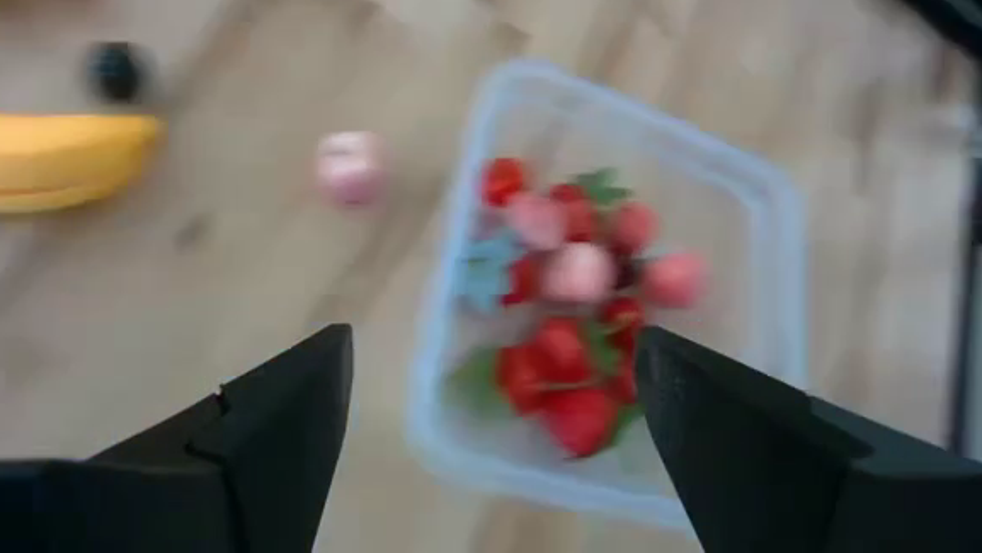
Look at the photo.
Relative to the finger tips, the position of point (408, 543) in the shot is lower.
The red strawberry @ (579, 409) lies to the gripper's right.
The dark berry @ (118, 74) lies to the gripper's left.
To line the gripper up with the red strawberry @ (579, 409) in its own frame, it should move 4.9 cm right and 9.3 cm down.
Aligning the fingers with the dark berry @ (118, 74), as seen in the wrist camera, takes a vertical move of 4.8 cm up.
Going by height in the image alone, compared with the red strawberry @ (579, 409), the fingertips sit higher.
